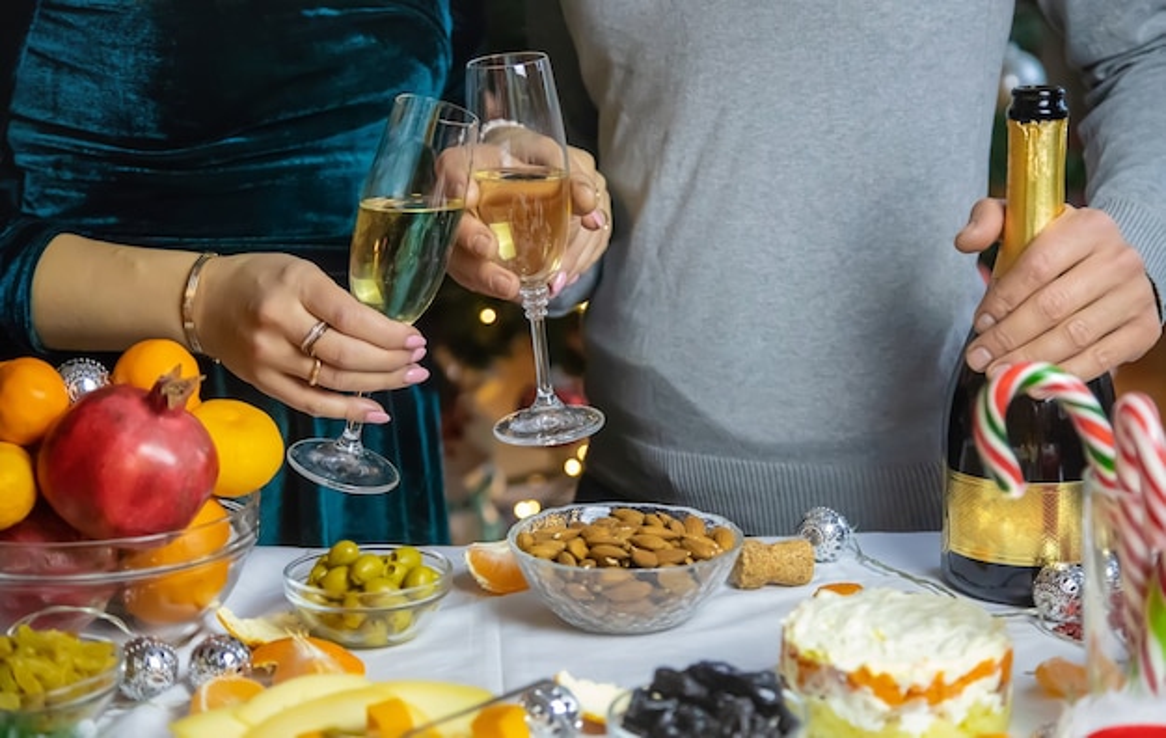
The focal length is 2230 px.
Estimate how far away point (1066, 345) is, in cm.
131.6
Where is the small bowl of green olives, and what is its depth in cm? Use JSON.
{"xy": [367, 591], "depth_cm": 125.5}
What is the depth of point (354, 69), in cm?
179.3
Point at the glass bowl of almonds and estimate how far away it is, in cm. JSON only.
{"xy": [624, 563], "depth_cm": 125.5}
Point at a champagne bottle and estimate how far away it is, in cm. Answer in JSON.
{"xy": [1034, 425], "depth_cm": 133.1}
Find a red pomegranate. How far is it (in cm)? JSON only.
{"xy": [129, 461], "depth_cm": 118.3}
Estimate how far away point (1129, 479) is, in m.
1.036
